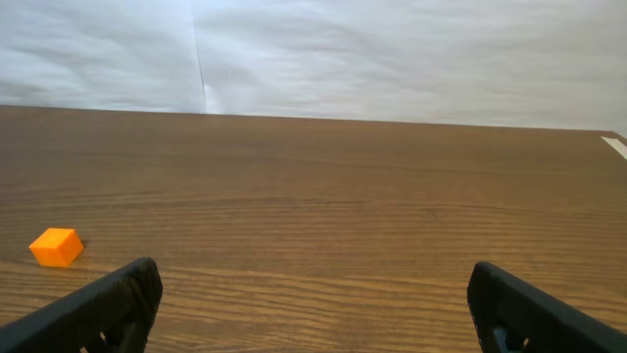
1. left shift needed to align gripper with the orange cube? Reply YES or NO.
YES
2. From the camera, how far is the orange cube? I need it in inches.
11.7
